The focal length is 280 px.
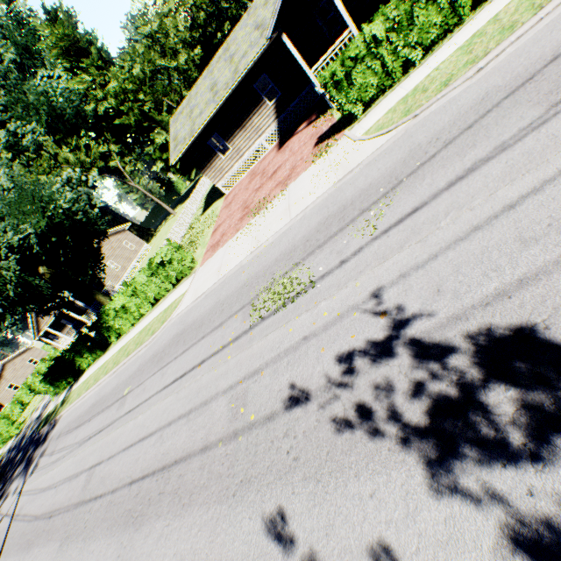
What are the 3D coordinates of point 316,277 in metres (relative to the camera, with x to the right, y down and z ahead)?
(0.90, -0.08, 6.93)

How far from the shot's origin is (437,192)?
5.61m

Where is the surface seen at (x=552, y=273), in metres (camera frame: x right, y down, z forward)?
(3.29, -0.08, 3.39)

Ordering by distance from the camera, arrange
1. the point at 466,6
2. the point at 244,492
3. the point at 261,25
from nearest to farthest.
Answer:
the point at 244,492 < the point at 466,6 < the point at 261,25

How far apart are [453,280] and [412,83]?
8408 mm

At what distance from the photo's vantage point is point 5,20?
122 feet

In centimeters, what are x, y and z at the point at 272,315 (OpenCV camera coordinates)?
(-22, 92, 742)

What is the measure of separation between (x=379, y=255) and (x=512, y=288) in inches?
95.6

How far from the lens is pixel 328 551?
339cm

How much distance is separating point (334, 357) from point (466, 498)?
2.56 metres

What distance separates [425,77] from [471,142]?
4.75 metres

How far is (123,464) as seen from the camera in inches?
339

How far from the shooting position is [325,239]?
25.1ft

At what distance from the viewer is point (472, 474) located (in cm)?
288

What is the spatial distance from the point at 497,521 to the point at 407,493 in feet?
2.76

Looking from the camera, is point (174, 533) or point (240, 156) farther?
point (240, 156)

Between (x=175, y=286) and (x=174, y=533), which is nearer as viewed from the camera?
(x=174, y=533)

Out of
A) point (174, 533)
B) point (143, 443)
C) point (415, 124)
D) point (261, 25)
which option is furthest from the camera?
point (261, 25)

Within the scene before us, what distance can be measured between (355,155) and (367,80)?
11.2ft

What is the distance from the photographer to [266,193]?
14688 millimetres

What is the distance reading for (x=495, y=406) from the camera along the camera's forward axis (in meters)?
3.06

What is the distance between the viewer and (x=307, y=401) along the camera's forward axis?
16.2 feet

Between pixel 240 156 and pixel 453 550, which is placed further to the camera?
pixel 240 156
